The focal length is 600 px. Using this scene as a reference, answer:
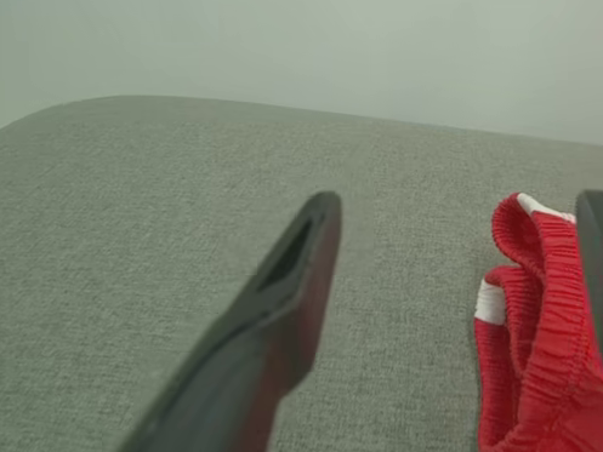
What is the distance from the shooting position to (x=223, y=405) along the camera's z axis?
0.073 meters

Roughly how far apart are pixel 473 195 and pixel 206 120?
20.3 centimetres

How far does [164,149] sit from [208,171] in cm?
4.6

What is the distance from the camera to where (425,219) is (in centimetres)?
31.0

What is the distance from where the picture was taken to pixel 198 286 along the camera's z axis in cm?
27.9

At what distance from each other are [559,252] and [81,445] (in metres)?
0.169

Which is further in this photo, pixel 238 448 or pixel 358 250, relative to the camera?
pixel 358 250

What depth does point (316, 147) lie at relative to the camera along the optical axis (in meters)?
0.389

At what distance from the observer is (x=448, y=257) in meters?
0.282

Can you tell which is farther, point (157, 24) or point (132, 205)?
point (157, 24)

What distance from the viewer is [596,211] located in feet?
0.295

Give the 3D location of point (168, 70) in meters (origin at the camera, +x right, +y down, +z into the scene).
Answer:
(-0.132, -0.157, 0.627)

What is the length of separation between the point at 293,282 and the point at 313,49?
0.527 metres

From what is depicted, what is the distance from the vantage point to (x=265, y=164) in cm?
36.8

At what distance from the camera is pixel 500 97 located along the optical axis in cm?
56.1

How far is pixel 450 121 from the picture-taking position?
585mm

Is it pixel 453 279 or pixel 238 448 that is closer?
pixel 238 448

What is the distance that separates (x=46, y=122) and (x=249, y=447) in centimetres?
42.6

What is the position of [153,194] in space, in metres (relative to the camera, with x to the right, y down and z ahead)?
(-0.077, -0.018, 0.344)

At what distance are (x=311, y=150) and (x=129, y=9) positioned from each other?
322 mm

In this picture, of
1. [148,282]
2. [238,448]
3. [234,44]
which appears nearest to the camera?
[238,448]

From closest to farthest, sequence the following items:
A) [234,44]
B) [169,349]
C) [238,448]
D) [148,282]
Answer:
1. [238,448]
2. [169,349]
3. [148,282]
4. [234,44]

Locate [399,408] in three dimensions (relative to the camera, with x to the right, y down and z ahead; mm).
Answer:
(35, 66, 220)
